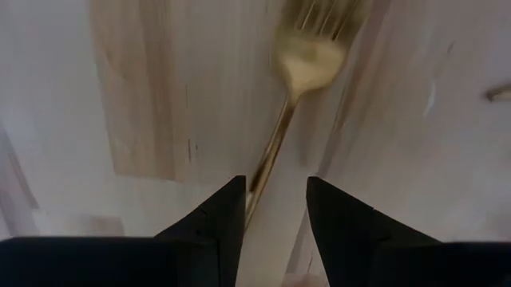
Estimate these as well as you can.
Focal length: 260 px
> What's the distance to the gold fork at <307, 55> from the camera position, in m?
0.091 meters
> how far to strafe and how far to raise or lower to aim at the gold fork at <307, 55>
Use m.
Right by 0.008 meters, then up by 0.054 meters
